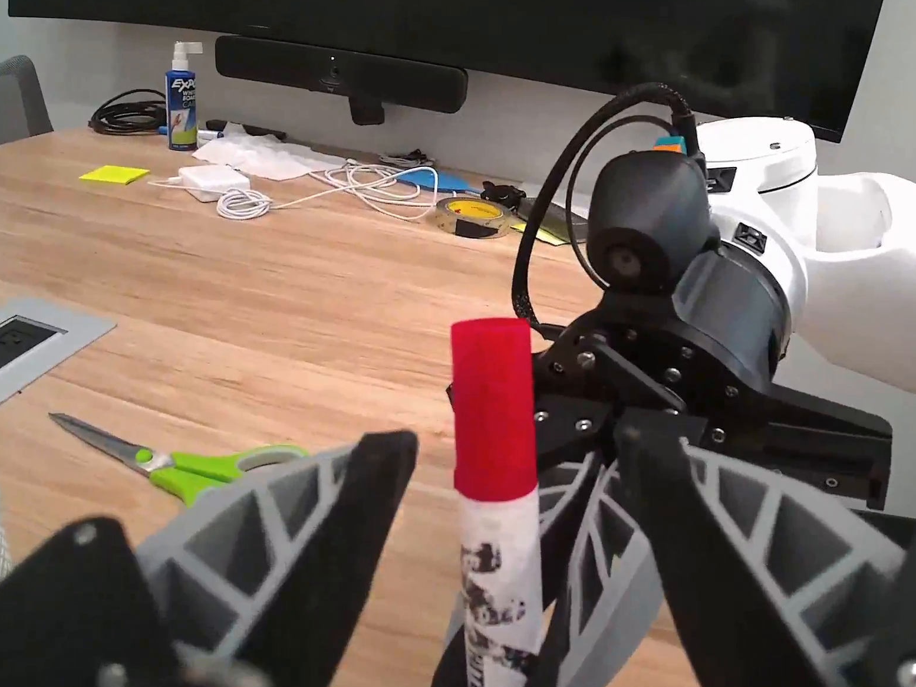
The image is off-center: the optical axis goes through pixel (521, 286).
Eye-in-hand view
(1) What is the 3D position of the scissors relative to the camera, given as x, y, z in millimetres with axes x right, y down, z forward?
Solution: (-203, 113, 321)
